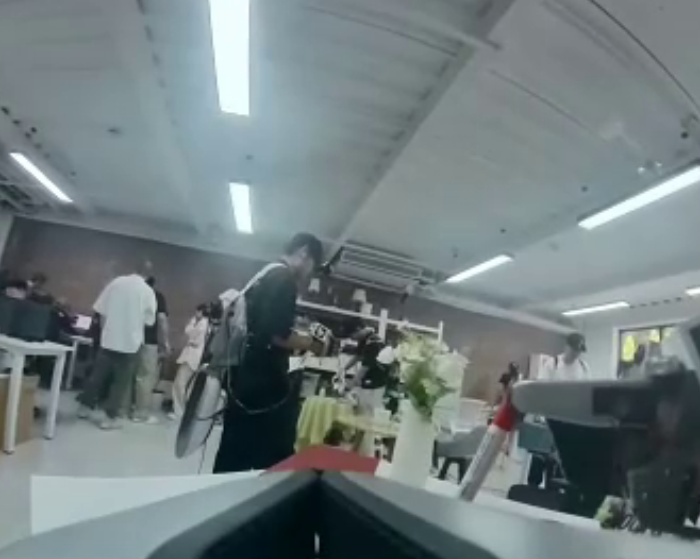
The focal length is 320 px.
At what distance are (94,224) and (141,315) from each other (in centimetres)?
266.2

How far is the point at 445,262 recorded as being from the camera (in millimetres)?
4977

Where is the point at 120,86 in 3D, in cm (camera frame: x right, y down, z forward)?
(-182.9, -167.3, 209.1)

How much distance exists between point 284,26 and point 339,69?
46.4 centimetres

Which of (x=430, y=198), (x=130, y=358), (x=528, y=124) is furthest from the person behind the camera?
(x=430, y=198)

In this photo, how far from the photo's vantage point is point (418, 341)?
589mm

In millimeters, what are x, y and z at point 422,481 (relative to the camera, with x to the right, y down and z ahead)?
(147, 380, 540)

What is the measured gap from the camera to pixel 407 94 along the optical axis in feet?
7.191

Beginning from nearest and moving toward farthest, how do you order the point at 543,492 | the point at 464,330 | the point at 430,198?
the point at 543,492 < the point at 430,198 < the point at 464,330

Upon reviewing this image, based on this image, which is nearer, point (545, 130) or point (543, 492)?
point (543, 492)

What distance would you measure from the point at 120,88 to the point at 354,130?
79.14 inches

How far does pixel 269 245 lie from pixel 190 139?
2127 mm

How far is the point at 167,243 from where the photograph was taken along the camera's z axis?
14.146 feet

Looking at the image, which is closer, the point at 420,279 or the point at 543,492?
the point at 543,492

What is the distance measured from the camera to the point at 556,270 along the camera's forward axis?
14.863ft

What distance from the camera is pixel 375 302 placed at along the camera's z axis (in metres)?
4.760

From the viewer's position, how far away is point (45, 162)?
9.743 ft

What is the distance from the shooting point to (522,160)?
8.588 ft

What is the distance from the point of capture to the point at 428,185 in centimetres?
324.0

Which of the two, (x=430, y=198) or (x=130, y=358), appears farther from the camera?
(x=430, y=198)

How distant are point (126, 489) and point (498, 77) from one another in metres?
2.608

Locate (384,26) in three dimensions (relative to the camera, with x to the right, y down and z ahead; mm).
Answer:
(232, -1503, 1688)

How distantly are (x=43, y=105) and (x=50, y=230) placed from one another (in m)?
2.587
